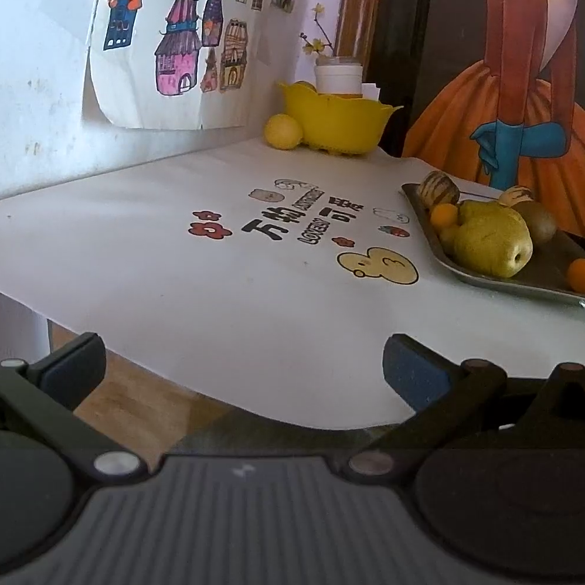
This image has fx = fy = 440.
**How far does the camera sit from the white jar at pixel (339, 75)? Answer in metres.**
0.672

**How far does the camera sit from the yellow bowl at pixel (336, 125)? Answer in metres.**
0.670

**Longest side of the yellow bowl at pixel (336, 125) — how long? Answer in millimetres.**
170

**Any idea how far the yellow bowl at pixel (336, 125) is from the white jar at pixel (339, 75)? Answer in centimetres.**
8.9

